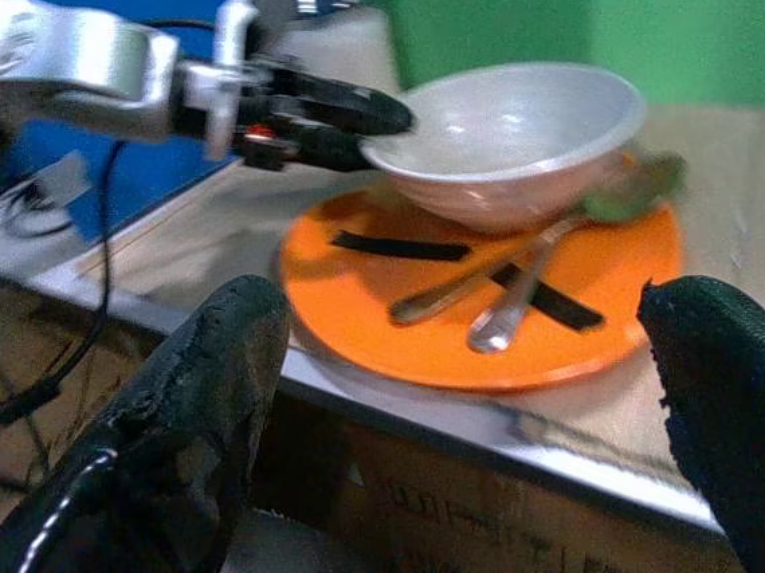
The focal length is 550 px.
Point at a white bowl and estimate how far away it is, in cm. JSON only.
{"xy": [507, 142], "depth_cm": 36.7}
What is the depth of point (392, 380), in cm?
26.0
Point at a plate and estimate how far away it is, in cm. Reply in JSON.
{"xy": [341, 290], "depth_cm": 31.0}
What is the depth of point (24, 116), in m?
0.272
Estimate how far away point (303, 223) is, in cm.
36.9
